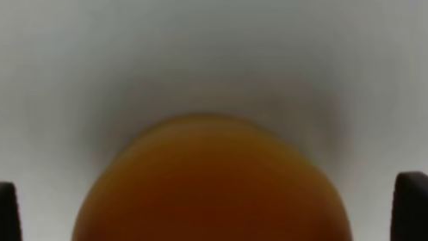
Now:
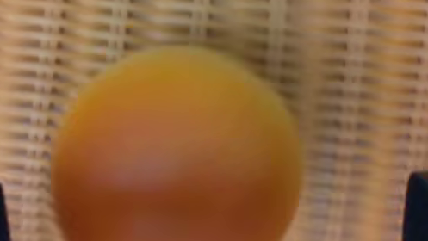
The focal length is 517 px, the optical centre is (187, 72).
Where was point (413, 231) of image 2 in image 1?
on the gripper
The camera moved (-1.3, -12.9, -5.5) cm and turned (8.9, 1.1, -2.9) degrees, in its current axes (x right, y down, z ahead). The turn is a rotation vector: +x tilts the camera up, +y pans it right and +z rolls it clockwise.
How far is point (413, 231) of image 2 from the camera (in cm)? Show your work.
Match in image 1: it moves with the camera, so can't triangulate
Depth: about 11.7 cm
